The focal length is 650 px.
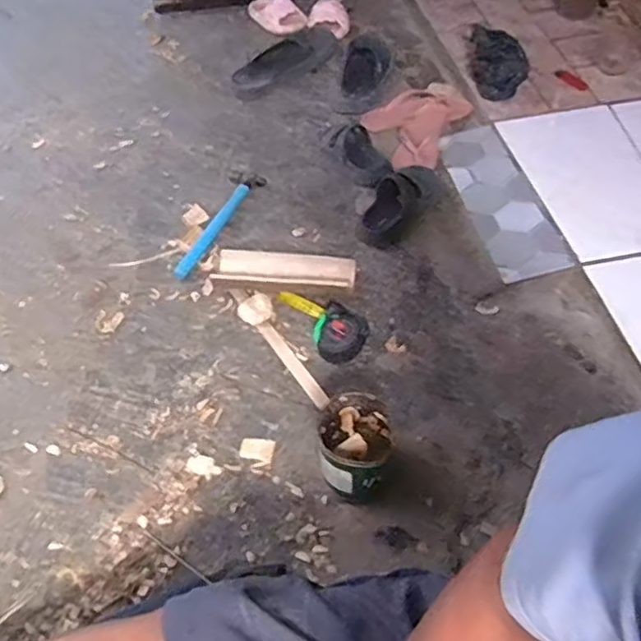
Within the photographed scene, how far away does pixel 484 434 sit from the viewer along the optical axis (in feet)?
2.95

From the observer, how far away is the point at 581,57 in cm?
140.0

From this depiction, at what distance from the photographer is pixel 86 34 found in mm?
1627

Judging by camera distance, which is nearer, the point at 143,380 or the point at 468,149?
the point at 143,380

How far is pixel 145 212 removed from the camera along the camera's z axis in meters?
1.23

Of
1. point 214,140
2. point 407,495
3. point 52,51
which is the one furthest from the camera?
point 52,51

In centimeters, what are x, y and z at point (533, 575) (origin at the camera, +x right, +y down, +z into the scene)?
(11.7, 14.0, 35.4)

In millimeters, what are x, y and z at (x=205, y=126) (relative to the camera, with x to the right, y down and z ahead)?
(-246, -412, 1374)

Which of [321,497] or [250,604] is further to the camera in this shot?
[321,497]

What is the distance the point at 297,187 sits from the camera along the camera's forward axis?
122.8 cm

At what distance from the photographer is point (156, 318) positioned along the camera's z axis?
1068 millimetres

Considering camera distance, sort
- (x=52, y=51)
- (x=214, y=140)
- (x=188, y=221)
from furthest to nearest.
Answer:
(x=52, y=51)
(x=214, y=140)
(x=188, y=221)

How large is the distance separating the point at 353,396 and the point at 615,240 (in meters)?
0.51

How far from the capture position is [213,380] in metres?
0.99

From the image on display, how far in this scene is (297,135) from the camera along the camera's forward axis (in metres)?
1.35

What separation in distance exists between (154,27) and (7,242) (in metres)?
0.74

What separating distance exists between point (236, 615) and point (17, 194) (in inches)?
40.20

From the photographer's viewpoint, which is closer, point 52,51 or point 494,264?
point 494,264

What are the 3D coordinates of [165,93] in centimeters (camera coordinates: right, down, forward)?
(-34.8, -51.0, 145.1)

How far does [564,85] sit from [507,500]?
892 mm

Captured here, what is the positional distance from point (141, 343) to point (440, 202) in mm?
562

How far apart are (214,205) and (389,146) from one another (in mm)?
356

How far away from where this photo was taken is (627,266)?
99.3 centimetres
